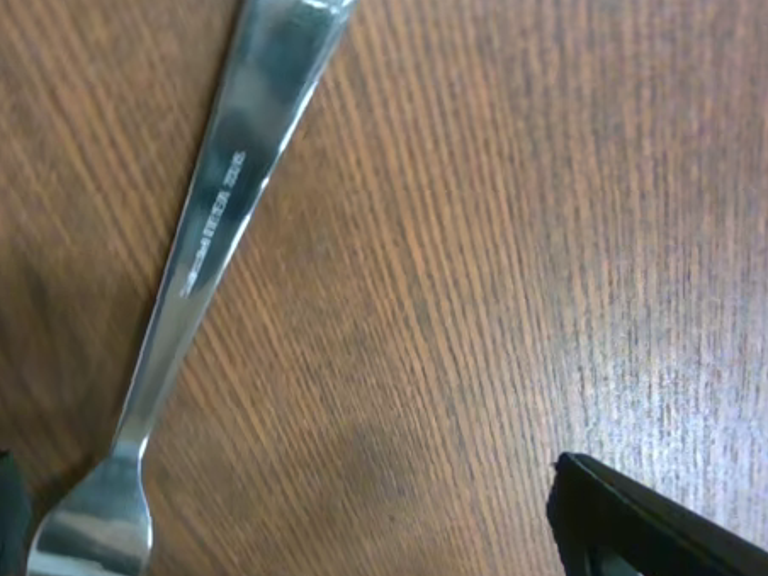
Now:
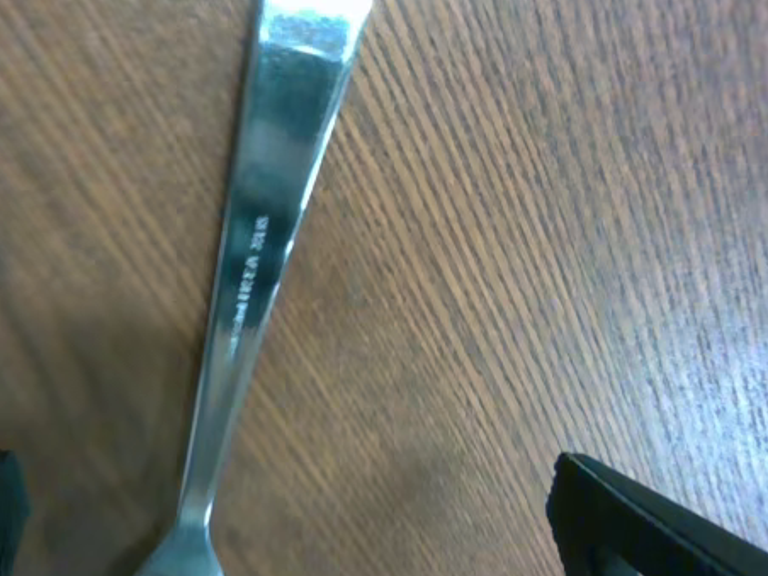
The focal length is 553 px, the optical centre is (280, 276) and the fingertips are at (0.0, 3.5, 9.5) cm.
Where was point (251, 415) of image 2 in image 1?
[198, 356]
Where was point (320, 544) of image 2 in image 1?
[248, 490]
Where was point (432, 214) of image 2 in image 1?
[405, 177]
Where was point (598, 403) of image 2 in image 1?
[530, 384]
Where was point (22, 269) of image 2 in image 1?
out of view
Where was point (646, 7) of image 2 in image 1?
[638, 4]
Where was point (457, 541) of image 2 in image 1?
[380, 500]
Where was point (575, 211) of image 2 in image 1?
[539, 195]
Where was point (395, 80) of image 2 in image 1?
[390, 34]
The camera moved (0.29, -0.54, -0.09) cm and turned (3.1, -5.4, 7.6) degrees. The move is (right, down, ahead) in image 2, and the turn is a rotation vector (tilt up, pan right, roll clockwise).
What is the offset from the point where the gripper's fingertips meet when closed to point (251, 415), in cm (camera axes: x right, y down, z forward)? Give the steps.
In image 1: (198, 356)
Lens distortion: small
Without the rotation = (198, 356) rotated by (-3.1, 5.4, -7.6) degrees = (263, 393)
Shift in y = 393 - 415 = -22 px
Pixels from centre = 393 - 276 = 117 px
Depth = (focal length × move down - pixels from centre × move ahead) / shift = (553 × (-0.54) - 117 × (-0.09)) / (-22) = (-298.62 - (-10.53)) / (-22) = -288.09 / (-22) = 13.1 cm
Right of the camera = (x - centre x) × depth / focal length = (251 - 280) × 13.1 / 553 = -0.7 cm
Down from the camera = (y - centre y) × depth / focal length = (415 - 276) × 13.1 / 553 = 3.3 cm
From the fingertips = (right, down, depth) - fingertips = (-0.7, 3.3, 13.1) - (0.0, 3.5, 9.5) = (-0.7, -0.2, 3.6) cm
Between the fingers? no
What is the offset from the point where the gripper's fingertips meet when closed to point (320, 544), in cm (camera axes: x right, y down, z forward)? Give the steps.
In image 1: (248, 490)
Lens distortion: small
Without the rotation = (248, 490) rotated by (-3.1, 5.4, -7.6) degrees = (331, 524)
Shift in y = 524 - 544 = -20 px
Pixels from centre = 524 - 276 = 248 px
Depth = (focal length × move down - pixels from centre × move ahead) / shift = (553 × (-0.54) - 248 × (-0.09)) / (-20) = (-298.62 - (-22.32)) / (-20) = -276.3 / (-20) = 13.8 cm
Right of the camera = (x - centre x) × depth / focal length = (320 - 280) × 13.8 / 553 = 1.0 cm
Down from the camera = (y - centre y) × depth / focal length = (544 - 276) × 13.8 / 553 = 6.7 cm
From the fingertips = (right, down, depth) - fingertips = (1.0, 6.7, 13.8) - (0.0, 3.5, 9.5) = (1.0, 3.2, 4.3) cm
Between the fingers? no
